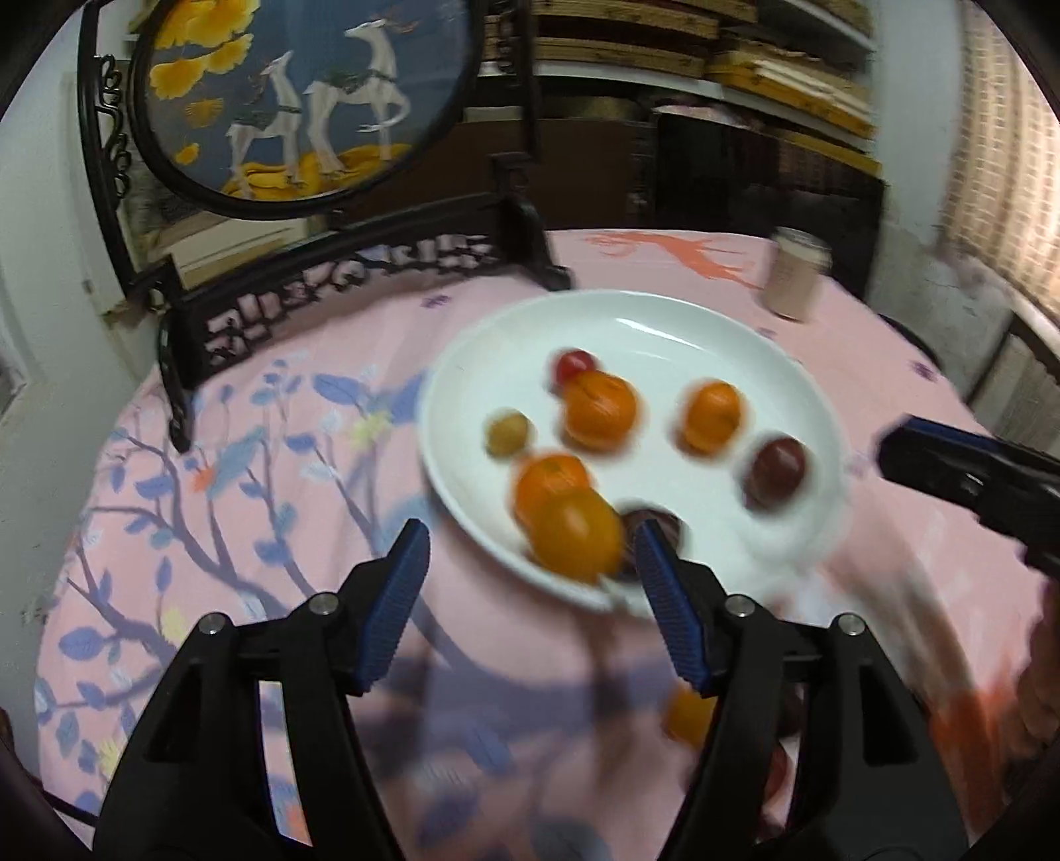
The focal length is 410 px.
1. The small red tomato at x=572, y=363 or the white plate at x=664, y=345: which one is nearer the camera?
The nearer one is the small red tomato.
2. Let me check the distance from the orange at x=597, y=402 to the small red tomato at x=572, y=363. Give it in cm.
4.6 cm or so.
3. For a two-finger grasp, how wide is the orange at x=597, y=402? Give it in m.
0.039 m wide.
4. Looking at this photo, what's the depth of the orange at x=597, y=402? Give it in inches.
Somewhere near 8.3 in.
